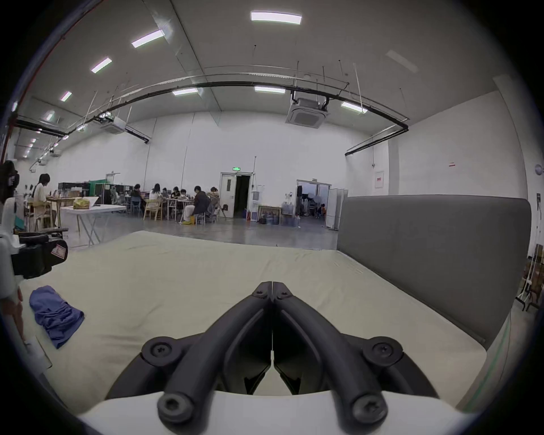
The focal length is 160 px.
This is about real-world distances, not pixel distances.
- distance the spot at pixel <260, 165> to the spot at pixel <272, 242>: 4.54 meters
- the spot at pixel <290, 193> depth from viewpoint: 7.42 meters
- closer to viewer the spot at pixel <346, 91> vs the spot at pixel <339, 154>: the spot at pixel <346, 91>
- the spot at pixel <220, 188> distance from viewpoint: 7.16 meters
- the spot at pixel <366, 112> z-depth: 5.28 meters
